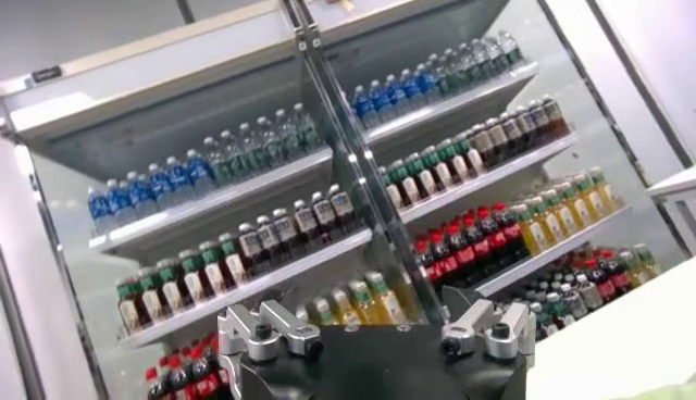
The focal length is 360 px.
From where the picture was taken, point column 510, row 49 is about 4.7 feet away.
Point column 532, row 221 and point column 333, row 87 are 2.9 feet apart.
The direct distance between point column 376, row 30 and point column 150, row 112 works out to 3.0 feet.
Along the camera's viewing axis, point column 257, row 79 is 4.4 feet out.
In camera coordinates, point column 376, row 30 has a depth of 4.6 feet.
From the viewpoint of this photo, point column 150, row 112 is 4.1 feet away.
The segment joining point column 257, row 79 and point column 510, row 49 has a length of 3.3 feet.
